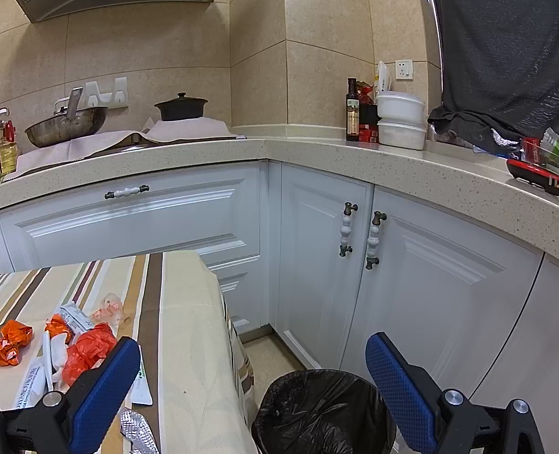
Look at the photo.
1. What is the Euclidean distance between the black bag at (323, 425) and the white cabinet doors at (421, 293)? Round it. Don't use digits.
thirty-four centimetres
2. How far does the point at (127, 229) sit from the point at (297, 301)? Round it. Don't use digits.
fifty-four centimetres
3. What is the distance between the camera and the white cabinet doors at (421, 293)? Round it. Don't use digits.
forty-five centimetres
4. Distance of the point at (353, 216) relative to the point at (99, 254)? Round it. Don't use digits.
sixty-five centimetres
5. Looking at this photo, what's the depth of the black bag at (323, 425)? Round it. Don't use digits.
forty-eight centimetres
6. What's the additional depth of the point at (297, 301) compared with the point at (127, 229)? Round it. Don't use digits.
seventeen centimetres
